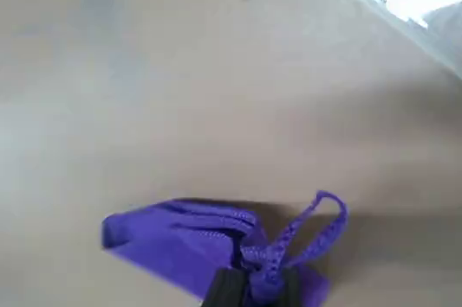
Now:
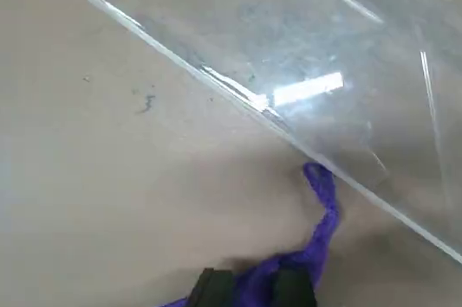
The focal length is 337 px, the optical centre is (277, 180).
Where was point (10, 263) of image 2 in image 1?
[146, 136]
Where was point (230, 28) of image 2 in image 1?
out of view
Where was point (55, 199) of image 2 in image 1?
[177, 83]
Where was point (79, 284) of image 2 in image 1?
[194, 156]
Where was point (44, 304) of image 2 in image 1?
[169, 171]
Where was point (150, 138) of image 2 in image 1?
[255, 25]
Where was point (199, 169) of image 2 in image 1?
[298, 55]
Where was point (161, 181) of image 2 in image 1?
[263, 66]
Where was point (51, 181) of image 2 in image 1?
[174, 67]
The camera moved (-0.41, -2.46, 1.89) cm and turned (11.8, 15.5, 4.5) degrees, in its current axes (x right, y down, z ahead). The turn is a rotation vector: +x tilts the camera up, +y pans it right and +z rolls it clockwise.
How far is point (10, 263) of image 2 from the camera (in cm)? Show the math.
Same point in image 1: (146, 136)
Lens distortion: small
With the camera's turn undone = (146, 136) rotated by (-11.8, -15.5, -4.5) degrees = (25, 221)
Parallax in y = 221 - 263 = -42 px
Pixels from centre = 221 - 180 = 41 px
Depth = (focal length · move down - pixels from centre · move ahead) / parallax = (337 · (-2.46) - 41 · 1.89) / (-42) = (-829.02 - 77.49) / (-42) = -906.51 / (-42) = 21.6 cm
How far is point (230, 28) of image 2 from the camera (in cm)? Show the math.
Same point in image 1: out of view, so can't triangulate
Estimated depth ≈ 17.1 cm
